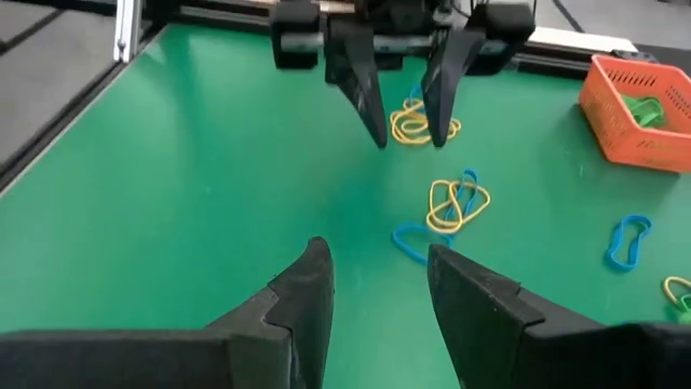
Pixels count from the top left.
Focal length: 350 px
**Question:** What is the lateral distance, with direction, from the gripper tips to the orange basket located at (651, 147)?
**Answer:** 30.8 cm to the right

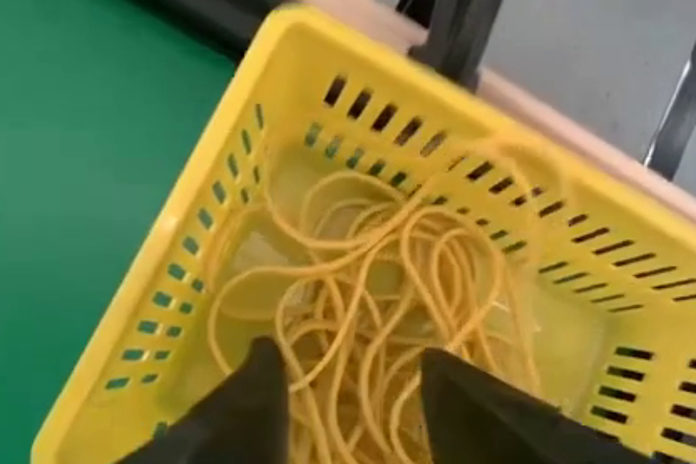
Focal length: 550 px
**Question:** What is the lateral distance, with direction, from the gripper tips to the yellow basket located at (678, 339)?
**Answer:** 9.7 cm to the right

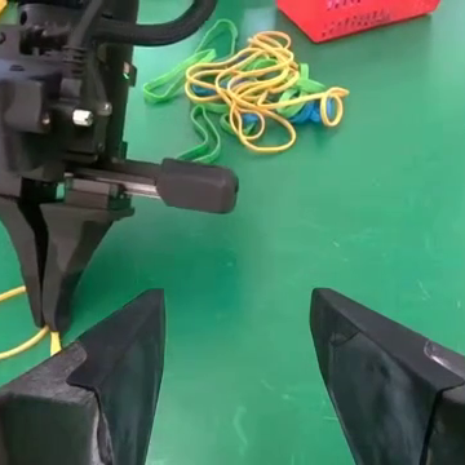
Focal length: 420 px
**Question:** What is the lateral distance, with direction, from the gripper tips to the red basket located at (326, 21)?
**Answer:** 9.9 cm to the right

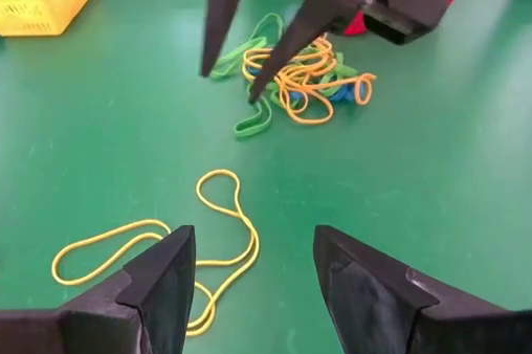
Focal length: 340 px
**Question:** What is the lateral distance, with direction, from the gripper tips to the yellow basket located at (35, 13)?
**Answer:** 24.0 cm to the left

